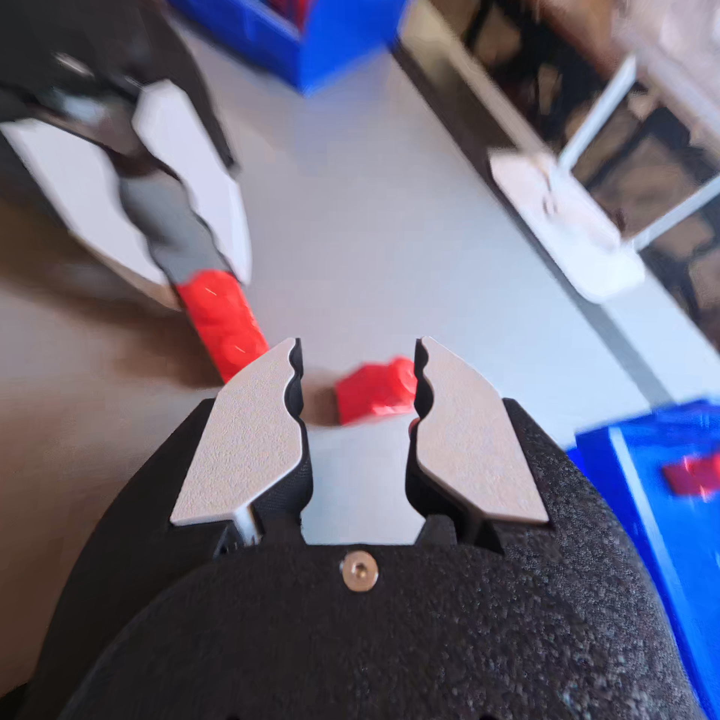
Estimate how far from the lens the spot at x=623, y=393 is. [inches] Along the camera's viewing axis, the spot at x=623, y=393 is 12.2 in out.
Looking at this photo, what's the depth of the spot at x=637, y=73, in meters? Along the camera's viewing axis, the spot at x=637, y=73 is 0.293 m out.
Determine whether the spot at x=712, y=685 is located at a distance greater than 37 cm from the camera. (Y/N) N
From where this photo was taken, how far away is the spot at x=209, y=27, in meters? Looking through the camera, the spot at x=209, y=27 is about 0.330 m away.
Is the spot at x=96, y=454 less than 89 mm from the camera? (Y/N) N
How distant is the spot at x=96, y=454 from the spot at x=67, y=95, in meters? Between the spot at x=67, y=95 and the spot at x=96, y=454, the distance is 0.169 m.
